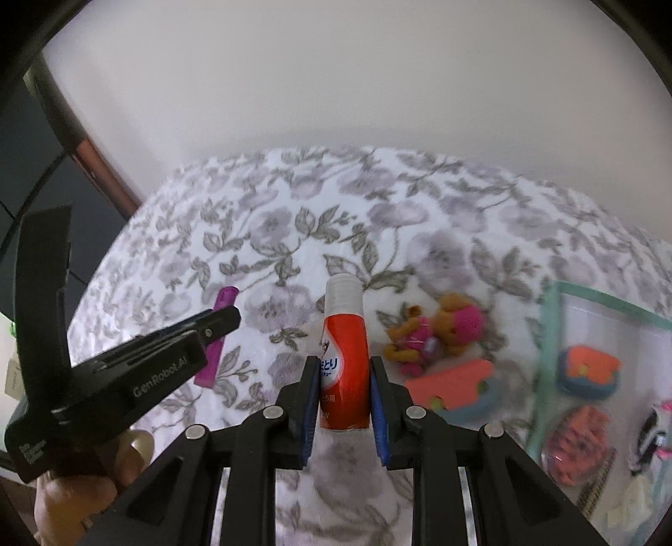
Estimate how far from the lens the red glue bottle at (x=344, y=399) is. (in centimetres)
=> 9.9 centimetres
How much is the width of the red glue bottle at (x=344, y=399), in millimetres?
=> 20 millimetres
